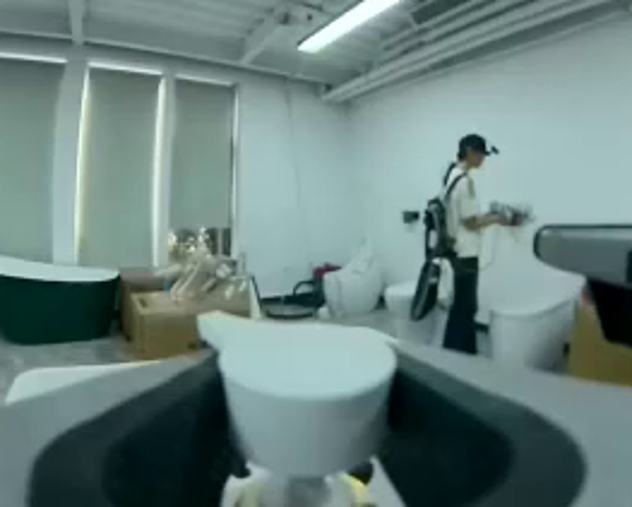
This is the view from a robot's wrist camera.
1. Work out which of pixel column 8, row 332 and pixel column 335, row 66 is closer to the camera. Answer in a sentence.
Checking pixel column 8, row 332 against pixel column 335, row 66, the one with less depth is pixel column 8, row 332.
2. Work out which of pixel column 82, row 166 and pixel column 474, row 13 is closer to the camera. Answer in a sentence.
Checking pixel column 82, row 166 against pixel column 474, row 13, the one with less depth is pixel column 474, row 13.
3. Work out which of pixel column 183, row 157 and pixel column 133, row 25 is closer to the camera. Answer in a sentence.
Checking pixel column 183, row 157 against pixel column 133, row 25, the one with less depth is pixel column 133, row 25.
4. How far is pixel column 183, row 157 from pixel column 8, row 332 in cm? Answer in a sentence.
Going straight from pixel column 183, row 157 to pixel column 8, row 332 covers 255 centimeters.
5. How far away from the viewer does pixel column 111, row 61 sit in cm? Answer in a sentence.
The distance from the camera to pixel column 111, row 61 is 326 centimeters.
6. How far do you reckon pixel column 335, row 66 is from pixel column 82, row 166 in cm? Answer in a sentence.
The real-world distance between pixel column 335, row 66 and pixel column 82, row 166 is approximately 333 centimeters.
